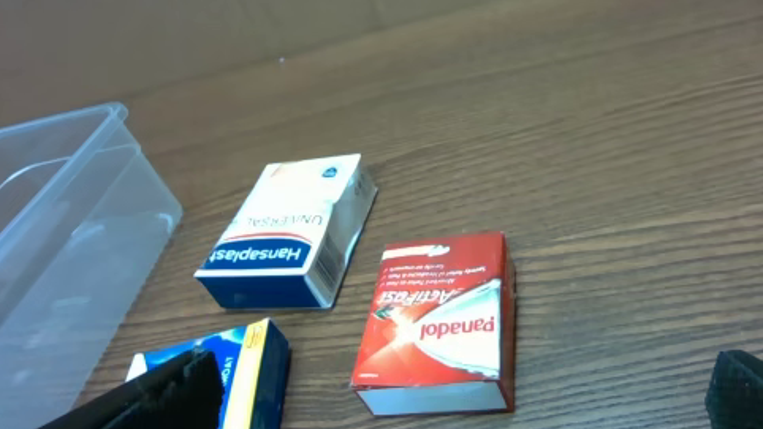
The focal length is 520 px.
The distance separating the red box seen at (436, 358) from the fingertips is 14.9 centimetres.
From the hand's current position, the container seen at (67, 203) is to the left.
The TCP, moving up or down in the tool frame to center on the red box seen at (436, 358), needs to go 9.8 centimetres down.
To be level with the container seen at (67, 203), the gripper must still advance 20.6 centimetres.
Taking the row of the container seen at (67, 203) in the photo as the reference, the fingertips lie below it.
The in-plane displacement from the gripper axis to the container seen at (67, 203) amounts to 24.0 centimetres to the left and 6.5 centimetres down.
